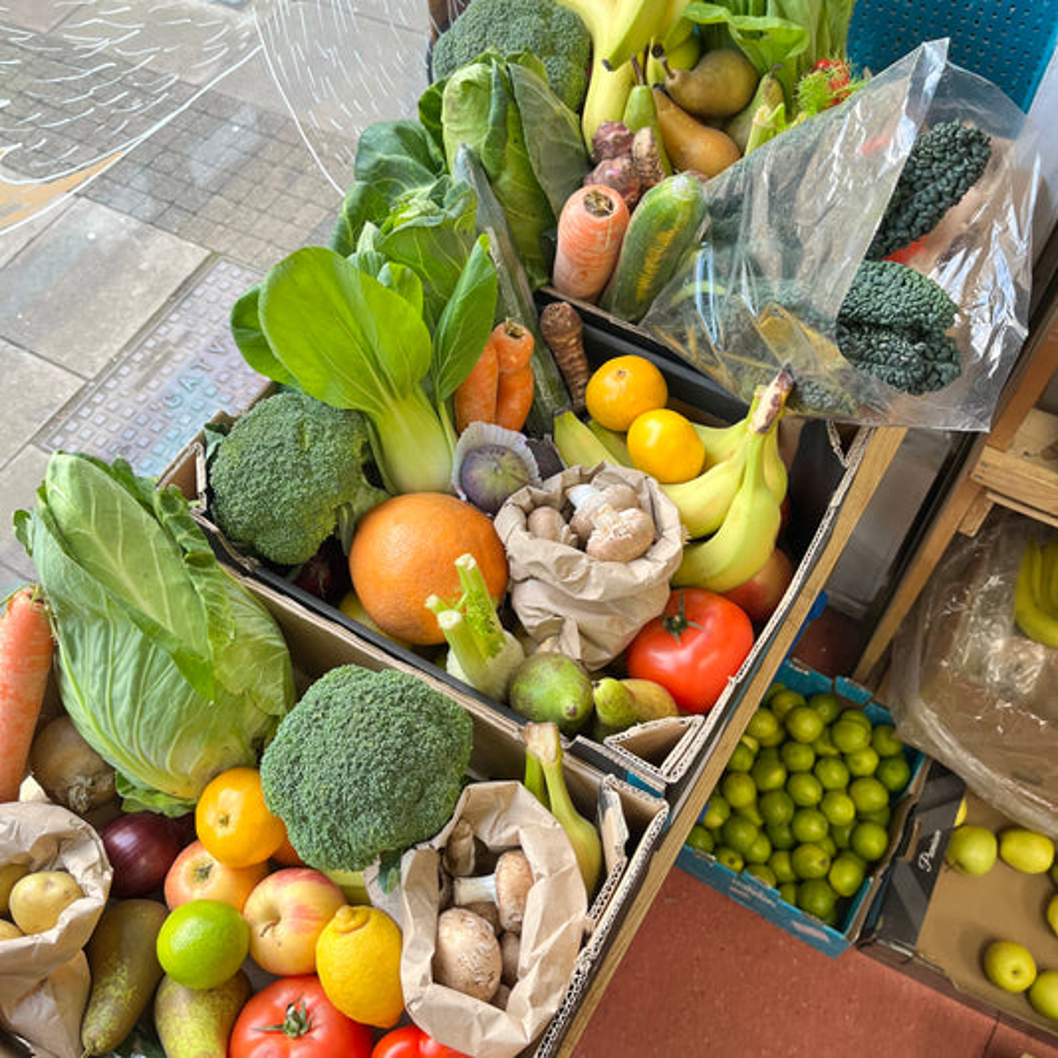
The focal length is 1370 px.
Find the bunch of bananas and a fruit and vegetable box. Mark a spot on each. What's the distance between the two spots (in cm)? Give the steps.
Bunch of bananas: at (717, 493), depth ≈ 97.1 cm
Fruit and vegetable box: at (578, 582), depth ≈ 89.9 cm
Offset across the image ≈ 11.8 cm
Depth offset = 97.1 − 89.9 = 7.2 cm
Total distance = √(offset across the image² + depth offset²) = √(11.8² + 7.2²) = 13.8 cm
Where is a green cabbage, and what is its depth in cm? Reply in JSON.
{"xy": [153, 632], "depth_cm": 83.9}
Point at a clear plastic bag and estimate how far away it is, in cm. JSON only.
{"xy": [830, 233], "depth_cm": 94.9}
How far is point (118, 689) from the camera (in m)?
0.860
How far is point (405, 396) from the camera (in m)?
0.955
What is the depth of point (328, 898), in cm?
84.3
